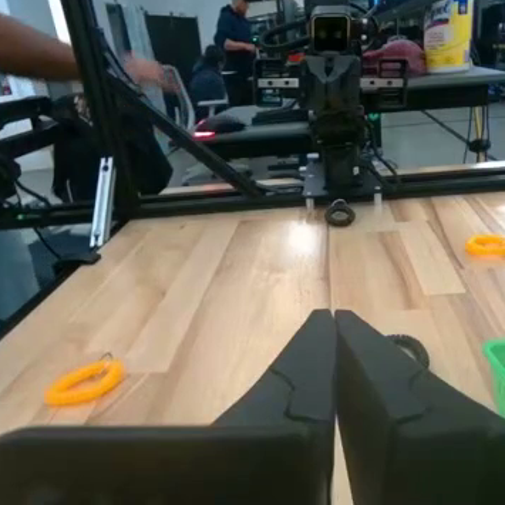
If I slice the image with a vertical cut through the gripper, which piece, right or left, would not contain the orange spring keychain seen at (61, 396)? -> right
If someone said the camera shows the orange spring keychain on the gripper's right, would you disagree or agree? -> disagree
